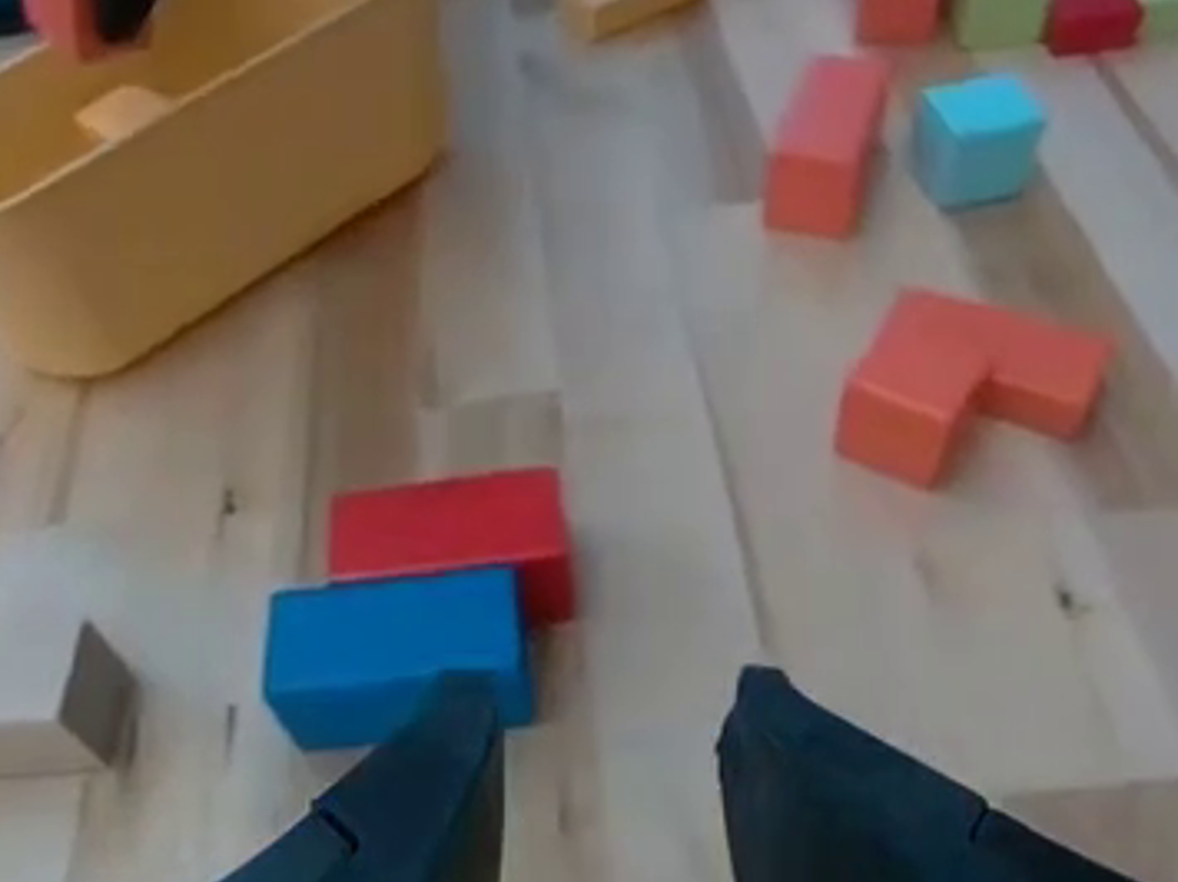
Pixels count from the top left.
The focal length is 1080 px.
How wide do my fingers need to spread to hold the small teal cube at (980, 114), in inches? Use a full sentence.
To fit around the small teal cube at (980, 114), the fingers should spread 1.5 in.
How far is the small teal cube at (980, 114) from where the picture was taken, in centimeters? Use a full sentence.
The small teal cube at (980, 114) lies at roughly 34.1 cm from the camera.
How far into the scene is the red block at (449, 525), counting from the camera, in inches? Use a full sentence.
The red block at (449, 525) has a depth from the camera of 10.6 in.
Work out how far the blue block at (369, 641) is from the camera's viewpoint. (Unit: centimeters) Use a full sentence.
From where the picture was taken, the blue block at (369, 641) is about 25.2 cm away.
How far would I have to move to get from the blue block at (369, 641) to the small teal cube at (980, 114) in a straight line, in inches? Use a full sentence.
Going straight from the blue block at (369, 641) to the small teal cube at (980, 114) covers 10.2 in.
